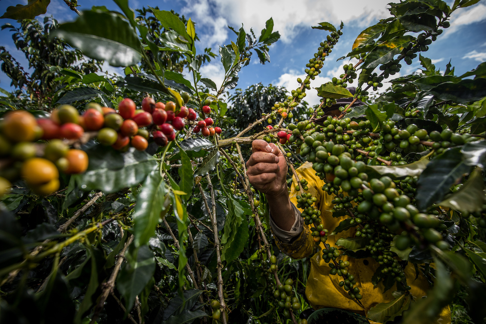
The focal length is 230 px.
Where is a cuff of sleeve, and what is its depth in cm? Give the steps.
Location: (293, 229)
Edge pixels: (276, 237), (302, 218)
Size in the image = sqrt((302 - 276)**2 + (237 - 218)**2) = 32 px
Actual size ~ 9.0 cm
Distance = focal length * actual size / size in the image = 230 * 9.0 / 32 = 64.7 cm
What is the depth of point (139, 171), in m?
0.254
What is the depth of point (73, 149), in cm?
21.7
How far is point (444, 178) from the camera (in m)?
0.249
